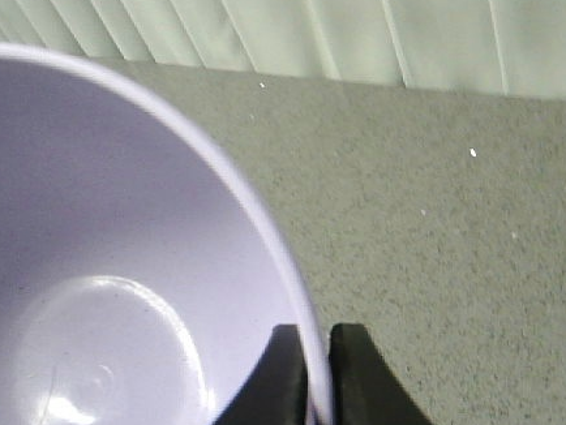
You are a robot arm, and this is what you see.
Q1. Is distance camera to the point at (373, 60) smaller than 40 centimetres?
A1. No

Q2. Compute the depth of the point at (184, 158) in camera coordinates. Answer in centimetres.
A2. The camera is separated from the point at (184, 158) by 14.2 centimetres.

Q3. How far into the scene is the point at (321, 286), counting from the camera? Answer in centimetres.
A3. In this image, the depth of the point at (321, 286) is roughly 60.5 centimetres.

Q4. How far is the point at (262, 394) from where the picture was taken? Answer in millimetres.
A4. The point at (262, 394) lies at roughly 90 millimetres from the camera.

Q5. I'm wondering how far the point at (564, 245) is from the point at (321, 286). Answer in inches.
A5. From the point at (321, 286) to the point at (564, 245) it is 8.5 inches.

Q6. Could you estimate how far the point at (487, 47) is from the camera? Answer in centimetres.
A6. The point at (487, 47) sits 70.5 centimetres from the camera.

